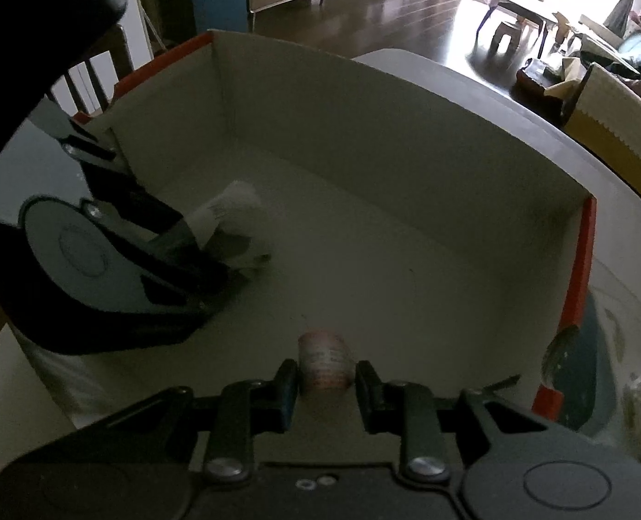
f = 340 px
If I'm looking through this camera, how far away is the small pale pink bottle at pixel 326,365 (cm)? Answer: 11.9 cm
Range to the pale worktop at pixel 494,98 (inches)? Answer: 14.6 in
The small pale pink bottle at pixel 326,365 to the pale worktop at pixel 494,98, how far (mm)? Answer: 421 mm
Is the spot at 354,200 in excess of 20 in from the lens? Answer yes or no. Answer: no
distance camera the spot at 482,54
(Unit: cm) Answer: 207.2 cm
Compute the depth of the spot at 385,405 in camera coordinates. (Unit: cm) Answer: 9.0 cm
